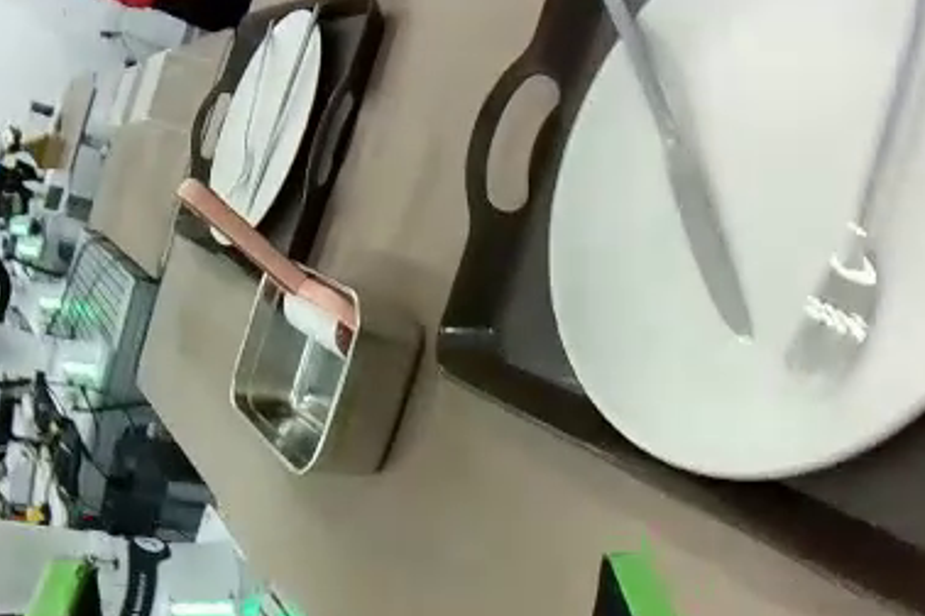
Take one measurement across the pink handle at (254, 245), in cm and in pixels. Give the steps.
True size ~ 14.6 cm
Edge pixels: (180, 186), (356, 326)
Size in the image = sqrt((356 - 180)**2 + (326 - 186)**2) = 225 px
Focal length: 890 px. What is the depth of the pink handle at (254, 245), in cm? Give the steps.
Depth = focal length * true size / size in the image = 890 * 14.6 / 225 = 57.8 cm
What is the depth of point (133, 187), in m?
2.391
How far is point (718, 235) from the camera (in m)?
0.379
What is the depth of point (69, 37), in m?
4.238
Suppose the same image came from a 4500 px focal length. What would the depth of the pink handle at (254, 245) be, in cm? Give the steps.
Depth = focal length * true size / size in the image = 4500 * 14.6 / 225 = 292.0 cm
